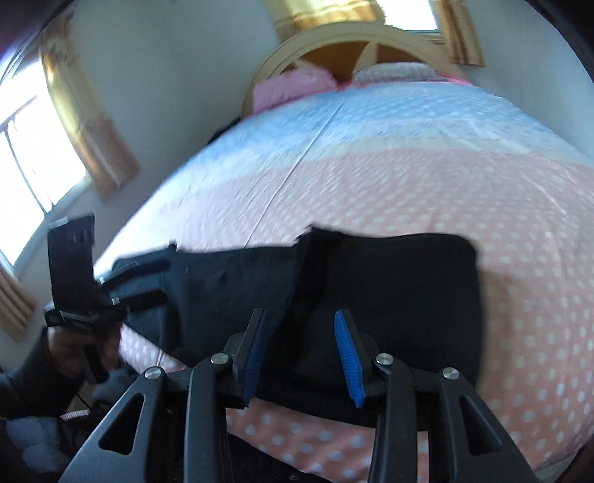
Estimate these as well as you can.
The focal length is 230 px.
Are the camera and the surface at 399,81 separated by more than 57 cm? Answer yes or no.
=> Yes.
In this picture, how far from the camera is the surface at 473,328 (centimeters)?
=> Around 12.1 cm.
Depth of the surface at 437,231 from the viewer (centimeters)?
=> Estimated at 19.3 cm.
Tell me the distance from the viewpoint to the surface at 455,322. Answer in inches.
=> Approximately 5.1 in.
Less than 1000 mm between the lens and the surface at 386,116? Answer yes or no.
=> Yes.
